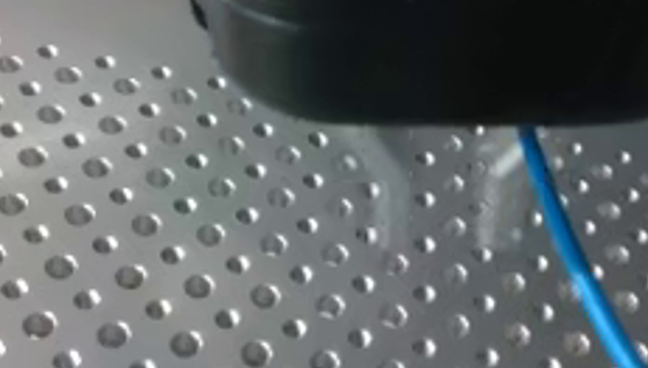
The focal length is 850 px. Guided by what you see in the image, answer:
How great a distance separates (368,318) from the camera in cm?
26.1

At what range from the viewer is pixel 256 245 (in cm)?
27.3

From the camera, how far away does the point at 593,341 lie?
26.8 cm

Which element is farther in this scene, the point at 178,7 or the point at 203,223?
the point at 178,7

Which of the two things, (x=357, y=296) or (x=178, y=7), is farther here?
(x=178, y=7)

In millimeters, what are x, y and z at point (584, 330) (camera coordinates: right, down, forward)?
(84, 47, 271)

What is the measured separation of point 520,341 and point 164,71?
0.528 ft

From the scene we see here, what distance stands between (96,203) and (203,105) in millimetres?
57

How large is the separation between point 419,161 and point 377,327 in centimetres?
7.4

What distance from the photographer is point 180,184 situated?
11.23 inches

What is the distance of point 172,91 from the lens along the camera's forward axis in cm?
31.3

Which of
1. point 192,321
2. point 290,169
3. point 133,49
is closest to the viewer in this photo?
point 192,321

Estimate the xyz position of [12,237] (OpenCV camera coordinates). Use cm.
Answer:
(-9.2, 1.6, 26.2)

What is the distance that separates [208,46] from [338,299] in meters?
0.121

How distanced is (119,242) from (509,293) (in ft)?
0.409

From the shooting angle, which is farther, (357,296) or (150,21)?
(150,21)

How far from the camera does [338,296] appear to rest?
0.871 ft

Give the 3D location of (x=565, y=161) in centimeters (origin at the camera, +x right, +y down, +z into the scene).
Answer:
(9.3, -0.9, 32.2)

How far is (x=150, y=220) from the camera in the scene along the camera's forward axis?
275 millimetres

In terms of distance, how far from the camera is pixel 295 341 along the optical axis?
253mm

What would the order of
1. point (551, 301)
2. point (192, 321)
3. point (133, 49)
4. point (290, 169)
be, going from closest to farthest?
point (192, 321) → point (551, 301) → point (290, 169) → point (133, 49)

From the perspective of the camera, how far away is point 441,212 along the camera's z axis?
294mm

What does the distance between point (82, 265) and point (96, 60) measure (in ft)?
0.298
